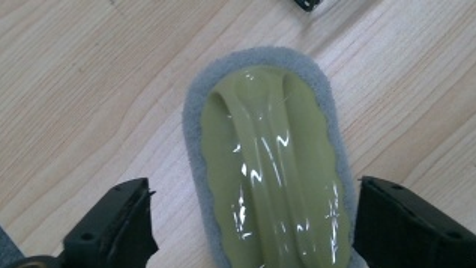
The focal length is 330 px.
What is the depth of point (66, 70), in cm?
20.2
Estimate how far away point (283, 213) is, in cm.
14.2
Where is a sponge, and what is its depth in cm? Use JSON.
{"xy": [266, 149], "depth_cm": 14.1}
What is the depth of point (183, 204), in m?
0.191
